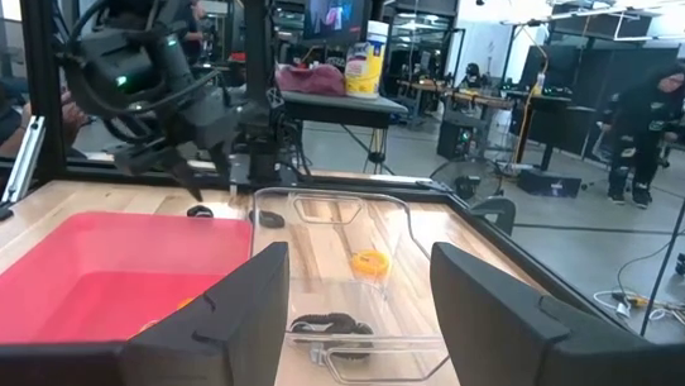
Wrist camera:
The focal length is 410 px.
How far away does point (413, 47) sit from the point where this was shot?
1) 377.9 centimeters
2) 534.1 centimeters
2
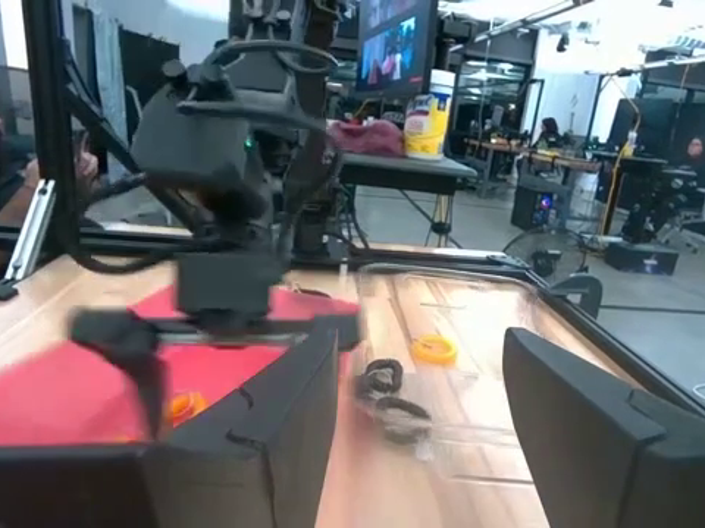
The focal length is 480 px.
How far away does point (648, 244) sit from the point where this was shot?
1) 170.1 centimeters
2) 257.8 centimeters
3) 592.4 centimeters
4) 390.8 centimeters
4
